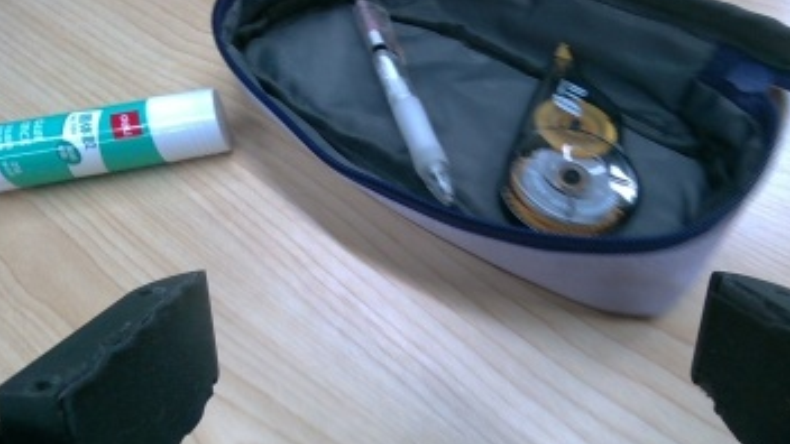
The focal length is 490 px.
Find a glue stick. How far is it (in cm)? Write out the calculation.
Location: (88, 140)
Endpoints: (81, 111), (92, 175)
Apparent size = √((92 - 81)² + (175 - 111)²) = 65 px
Real size ≈ 2.4 cm
Distance = focal length × real size / apparent size = 490 × 2.4 / 65 = 18.1 cm
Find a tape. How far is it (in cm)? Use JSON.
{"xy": [573, 173], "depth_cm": 16.9}
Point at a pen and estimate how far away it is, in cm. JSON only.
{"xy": [405, 97], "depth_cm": 19.4}
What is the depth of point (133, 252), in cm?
18.0
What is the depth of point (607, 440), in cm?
14.4
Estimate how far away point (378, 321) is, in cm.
16.5
